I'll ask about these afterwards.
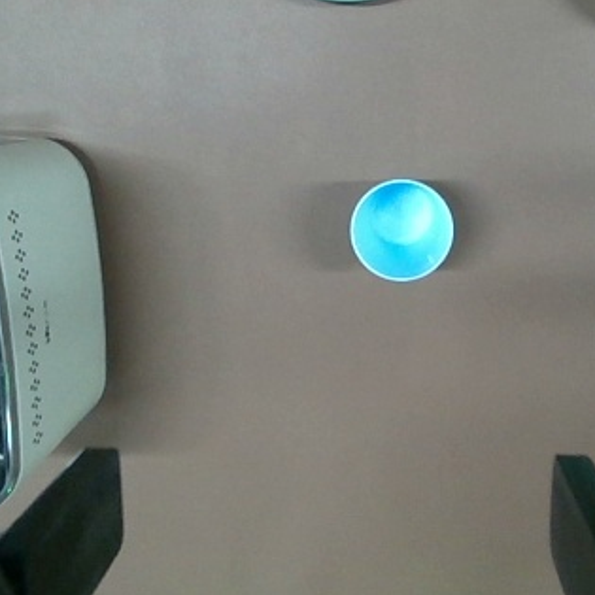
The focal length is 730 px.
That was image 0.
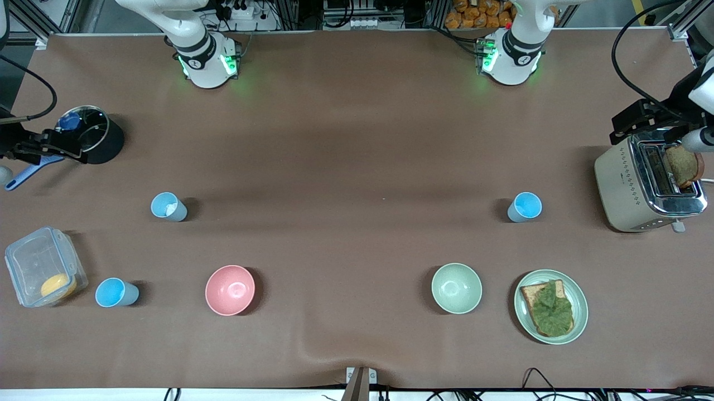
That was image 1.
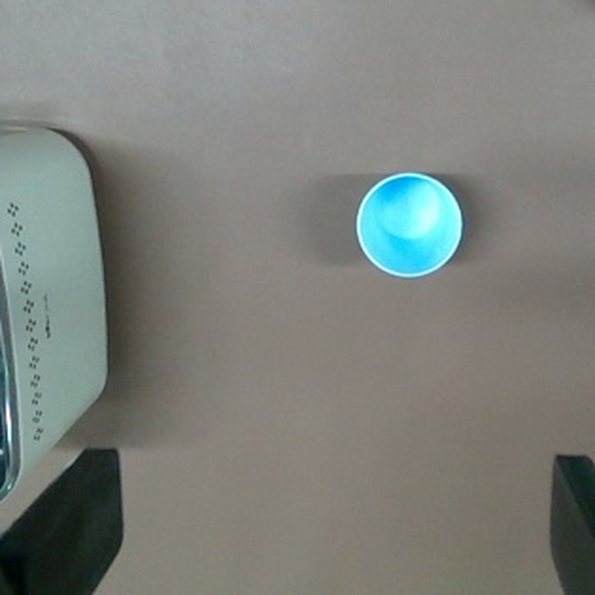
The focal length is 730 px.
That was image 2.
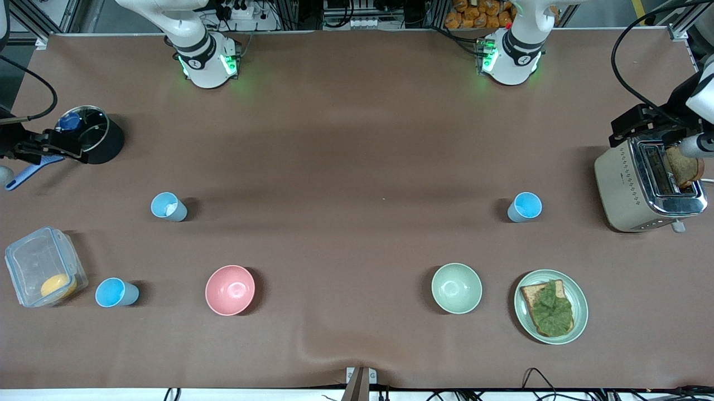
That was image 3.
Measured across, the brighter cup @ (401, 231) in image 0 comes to 3.3 inches.
